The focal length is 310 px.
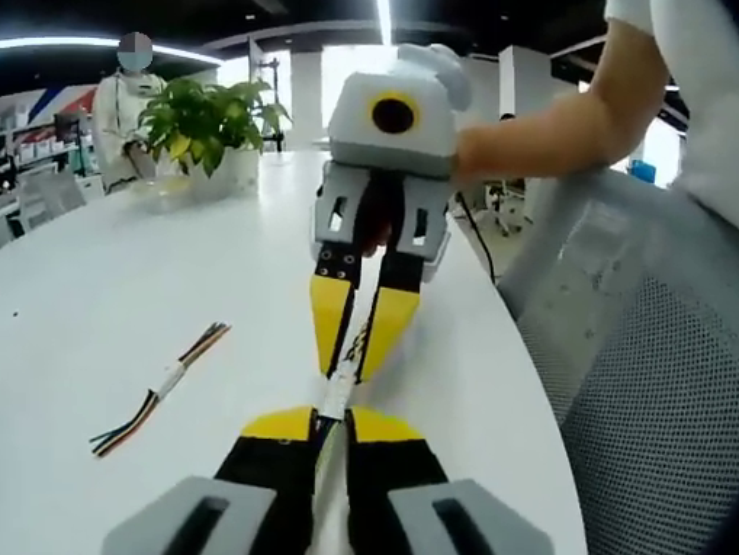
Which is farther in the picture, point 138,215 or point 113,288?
point 138,215

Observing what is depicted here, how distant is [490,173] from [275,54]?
601.8 cm

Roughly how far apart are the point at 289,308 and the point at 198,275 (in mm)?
141

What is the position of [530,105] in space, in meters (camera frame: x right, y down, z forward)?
(2.667, -2.669, 3.838)

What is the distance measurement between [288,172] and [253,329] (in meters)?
0.89

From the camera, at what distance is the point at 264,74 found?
6.349 feet

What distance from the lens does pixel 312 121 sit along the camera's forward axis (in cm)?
491.2

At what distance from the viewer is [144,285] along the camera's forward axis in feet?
0.97

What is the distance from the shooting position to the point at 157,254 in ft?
1.23

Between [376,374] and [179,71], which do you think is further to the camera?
[179,71]

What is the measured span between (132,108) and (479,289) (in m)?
1.58

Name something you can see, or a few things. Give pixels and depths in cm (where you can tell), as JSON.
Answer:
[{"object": "potted plant", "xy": [206, 125], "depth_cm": 55.7}, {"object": "white table", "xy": [48, 326]}, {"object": "spare cable", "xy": [157, 388]}]

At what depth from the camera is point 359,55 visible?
4.42m

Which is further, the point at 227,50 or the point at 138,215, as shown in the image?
the point at 227,50

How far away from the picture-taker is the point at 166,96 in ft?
1.73

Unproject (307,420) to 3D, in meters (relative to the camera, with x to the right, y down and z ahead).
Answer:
(-0.021, 0.050, 0.098)

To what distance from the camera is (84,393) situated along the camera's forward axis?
0.482ft

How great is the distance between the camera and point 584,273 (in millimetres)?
236
